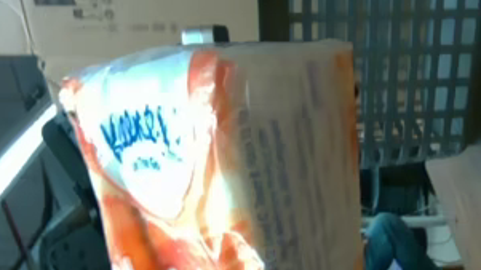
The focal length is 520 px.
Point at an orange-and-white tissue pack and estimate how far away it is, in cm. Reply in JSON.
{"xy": [214, 123], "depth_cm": 7.9}
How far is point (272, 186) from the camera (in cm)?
8.2
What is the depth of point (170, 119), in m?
0.09
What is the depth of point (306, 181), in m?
0.09
